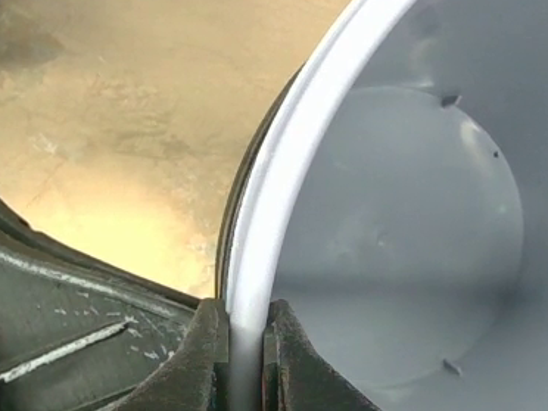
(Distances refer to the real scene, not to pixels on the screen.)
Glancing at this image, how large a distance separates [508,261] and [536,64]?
0.073 m

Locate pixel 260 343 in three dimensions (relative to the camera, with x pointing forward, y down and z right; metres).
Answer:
(0.116, 0.025, -0.003)

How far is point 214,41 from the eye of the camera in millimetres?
543

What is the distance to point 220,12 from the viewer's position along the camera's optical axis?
1.789ft

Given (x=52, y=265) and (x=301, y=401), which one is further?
(x=52, y=265)

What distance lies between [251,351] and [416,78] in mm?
119

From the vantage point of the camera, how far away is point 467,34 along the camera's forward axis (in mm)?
186

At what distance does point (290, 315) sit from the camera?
0.417 ft

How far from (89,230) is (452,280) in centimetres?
35.7

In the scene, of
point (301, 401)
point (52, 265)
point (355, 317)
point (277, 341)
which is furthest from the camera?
point (355, 317)

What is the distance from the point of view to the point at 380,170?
21.0 centimetres

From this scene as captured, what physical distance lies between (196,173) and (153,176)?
0.116 feet

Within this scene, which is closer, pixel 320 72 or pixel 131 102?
pixel 320 72

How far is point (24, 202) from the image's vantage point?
1.658 ft

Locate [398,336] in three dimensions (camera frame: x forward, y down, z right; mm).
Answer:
(225, 47, 44)

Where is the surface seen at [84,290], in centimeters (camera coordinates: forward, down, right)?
(19.6, 2.7, -5.9)

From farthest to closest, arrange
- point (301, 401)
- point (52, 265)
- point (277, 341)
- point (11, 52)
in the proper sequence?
1. point (11, 52)
2. point (52, 265)
3. point (277, 341)
4. point (301, 401)

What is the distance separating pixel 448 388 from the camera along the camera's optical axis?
8.90 inches

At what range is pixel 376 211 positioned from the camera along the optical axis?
0.698 feet

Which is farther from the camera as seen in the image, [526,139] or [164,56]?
[164,56]

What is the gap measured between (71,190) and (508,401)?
39.2 centimetres

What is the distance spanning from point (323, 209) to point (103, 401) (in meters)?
0.092

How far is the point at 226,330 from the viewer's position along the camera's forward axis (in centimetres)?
11.8
